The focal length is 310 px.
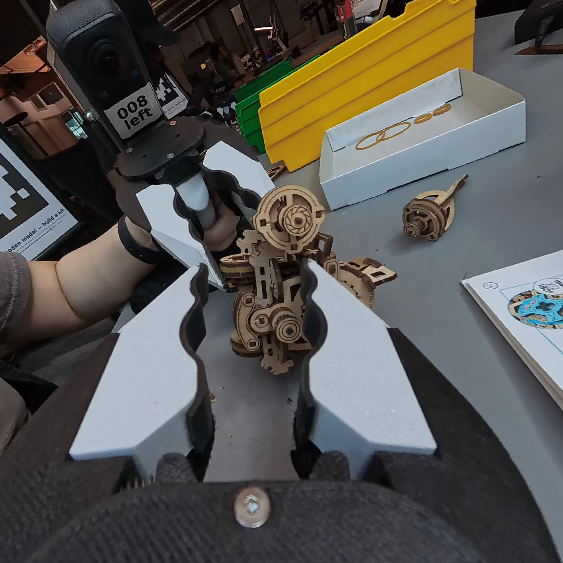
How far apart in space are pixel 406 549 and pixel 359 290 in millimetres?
124

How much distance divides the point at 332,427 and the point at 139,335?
0.059 metres

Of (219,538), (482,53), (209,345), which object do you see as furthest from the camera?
(482,53)

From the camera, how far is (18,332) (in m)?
0.356

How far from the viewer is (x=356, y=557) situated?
44mm

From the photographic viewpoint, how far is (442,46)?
41.2 cm

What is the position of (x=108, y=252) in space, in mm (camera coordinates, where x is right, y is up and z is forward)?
(-205, 33, 352)

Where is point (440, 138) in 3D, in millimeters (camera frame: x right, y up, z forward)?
(135, 122, 283)

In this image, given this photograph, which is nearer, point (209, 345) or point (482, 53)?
point (209, 345)

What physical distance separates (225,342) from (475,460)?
8.11 inches

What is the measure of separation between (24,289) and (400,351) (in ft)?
1.412

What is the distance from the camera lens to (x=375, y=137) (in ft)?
1.442

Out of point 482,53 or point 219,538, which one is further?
point 482,53

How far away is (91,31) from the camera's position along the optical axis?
0.171 metres

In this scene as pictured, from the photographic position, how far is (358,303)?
0.107m

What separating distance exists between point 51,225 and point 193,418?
2.853ft

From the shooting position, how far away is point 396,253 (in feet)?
0.793

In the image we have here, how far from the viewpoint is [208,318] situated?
0.947ft

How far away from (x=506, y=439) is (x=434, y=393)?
3.28 inches

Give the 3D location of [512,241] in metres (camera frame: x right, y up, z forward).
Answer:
(0.141, 0.023, 0.204)

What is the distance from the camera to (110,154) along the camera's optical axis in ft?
3.203

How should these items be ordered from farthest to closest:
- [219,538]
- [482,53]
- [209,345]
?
[482,53]
[209,345]
[219,538]
